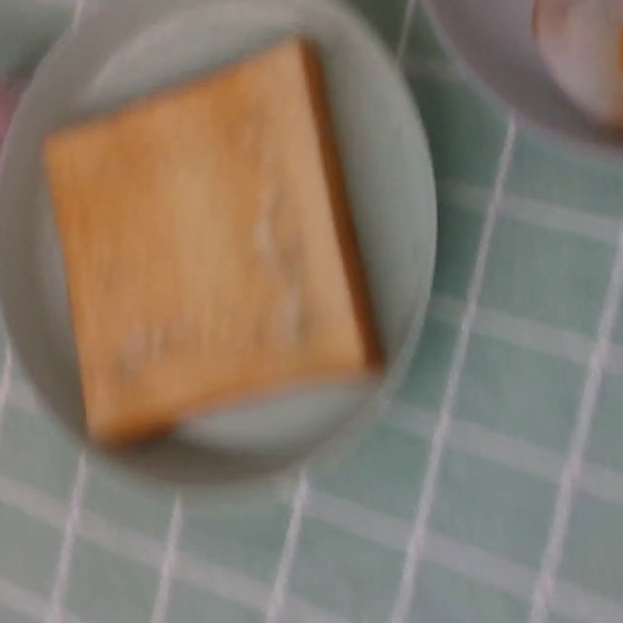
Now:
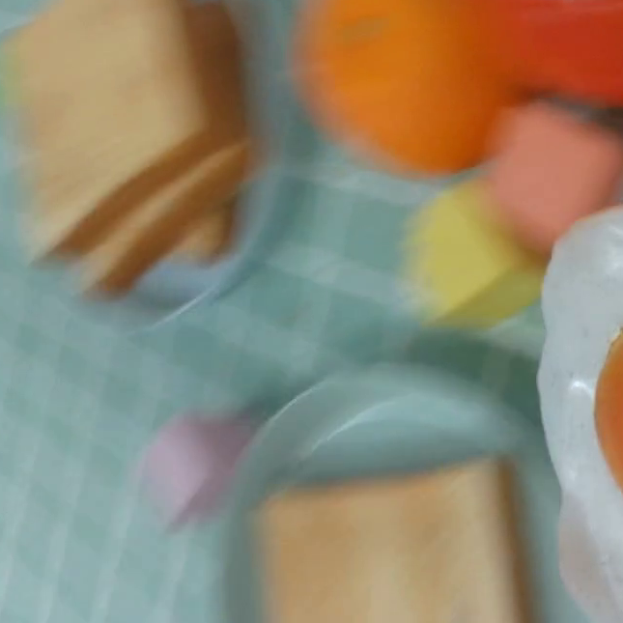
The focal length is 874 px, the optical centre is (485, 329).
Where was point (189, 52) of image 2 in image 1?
out of view
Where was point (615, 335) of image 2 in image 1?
out of view
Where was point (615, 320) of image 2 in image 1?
out of view
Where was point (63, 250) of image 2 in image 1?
out of view
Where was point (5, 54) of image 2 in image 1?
out of view
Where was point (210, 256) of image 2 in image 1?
out of view
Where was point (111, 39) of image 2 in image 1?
out of view
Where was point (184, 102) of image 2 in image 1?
out of view
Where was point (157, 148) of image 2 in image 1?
out of view
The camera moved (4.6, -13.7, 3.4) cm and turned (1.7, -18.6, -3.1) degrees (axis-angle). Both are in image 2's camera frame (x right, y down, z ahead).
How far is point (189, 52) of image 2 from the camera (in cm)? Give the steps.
Same point in image 1: out of view, so can't triangulate
Depth ≈ 34.9 cm
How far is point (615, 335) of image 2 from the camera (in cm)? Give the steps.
Same point in image 1: out of view, so can't triangulate
Depth ≈ 14.5 cm
